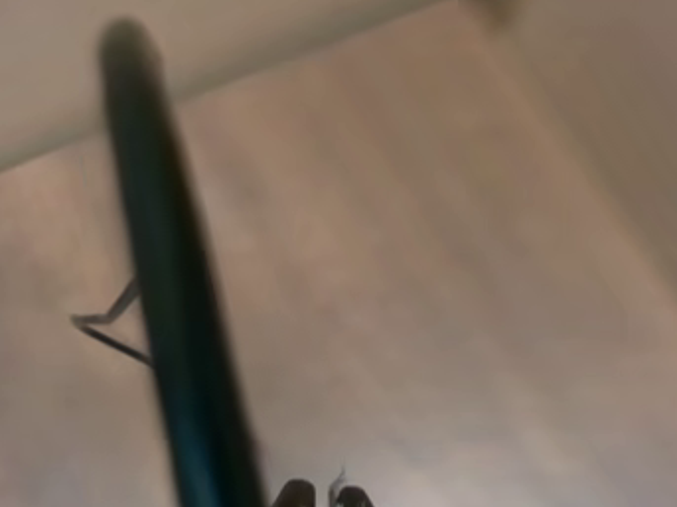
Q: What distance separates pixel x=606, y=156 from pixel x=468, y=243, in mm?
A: 142 millimeters
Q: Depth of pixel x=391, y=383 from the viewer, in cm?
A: 45.0 centimeters
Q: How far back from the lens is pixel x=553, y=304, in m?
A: 0.490 meters
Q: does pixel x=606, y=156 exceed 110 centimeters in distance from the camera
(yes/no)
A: no
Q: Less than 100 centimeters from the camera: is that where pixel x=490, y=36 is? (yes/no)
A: yes
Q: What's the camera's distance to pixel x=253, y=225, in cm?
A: 48.1 centimeters
